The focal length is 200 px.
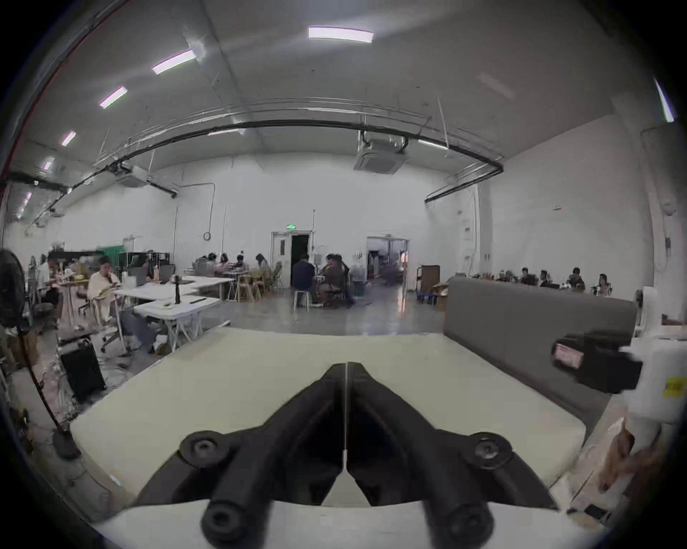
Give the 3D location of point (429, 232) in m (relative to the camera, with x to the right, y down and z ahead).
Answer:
(3.411, -1.705, 7.572)

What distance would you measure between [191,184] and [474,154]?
9812 mm

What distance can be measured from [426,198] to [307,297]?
632.0cm

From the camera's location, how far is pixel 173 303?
3.670 ft

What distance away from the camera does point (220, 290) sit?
260.3 cm

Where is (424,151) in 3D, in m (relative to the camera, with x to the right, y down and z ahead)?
(2.855, -4.401, 6.015)

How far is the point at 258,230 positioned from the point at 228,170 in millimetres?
2941

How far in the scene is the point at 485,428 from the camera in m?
0.49

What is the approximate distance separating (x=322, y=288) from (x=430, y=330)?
2.52 m

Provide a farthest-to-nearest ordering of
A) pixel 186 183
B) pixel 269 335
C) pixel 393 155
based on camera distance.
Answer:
pixel 186 183 → pixel 393 155 → pixel 269 335

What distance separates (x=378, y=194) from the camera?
7.29m

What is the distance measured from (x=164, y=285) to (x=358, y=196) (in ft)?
22.28

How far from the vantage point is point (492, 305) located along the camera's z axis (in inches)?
41.66

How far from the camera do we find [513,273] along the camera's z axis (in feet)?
18.15

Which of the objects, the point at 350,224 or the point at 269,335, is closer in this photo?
the point at 269,335

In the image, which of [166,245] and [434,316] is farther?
[166,245]

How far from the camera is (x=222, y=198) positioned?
6.63 meters

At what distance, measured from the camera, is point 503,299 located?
3.135 ft

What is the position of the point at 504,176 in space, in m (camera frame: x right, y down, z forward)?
(6.068, -3.739, 5.526)

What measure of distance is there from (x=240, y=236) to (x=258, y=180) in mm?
2236

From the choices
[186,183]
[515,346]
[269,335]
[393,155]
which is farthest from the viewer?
[186,183]

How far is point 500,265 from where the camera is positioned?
617.5 cm

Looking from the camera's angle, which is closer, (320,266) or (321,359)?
(321,359)
